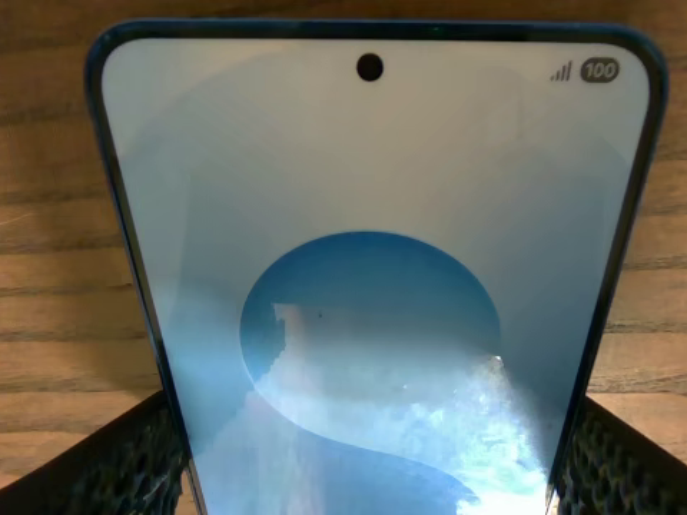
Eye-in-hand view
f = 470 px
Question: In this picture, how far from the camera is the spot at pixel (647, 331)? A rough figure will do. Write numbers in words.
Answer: Three inches

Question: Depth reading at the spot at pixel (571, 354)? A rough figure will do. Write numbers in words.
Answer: Three inches

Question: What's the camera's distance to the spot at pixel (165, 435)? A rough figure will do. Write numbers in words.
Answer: Four inches

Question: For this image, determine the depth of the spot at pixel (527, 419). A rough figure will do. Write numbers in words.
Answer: Three inches

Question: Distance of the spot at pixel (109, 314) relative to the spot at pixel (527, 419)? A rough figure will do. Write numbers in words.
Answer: Three inches

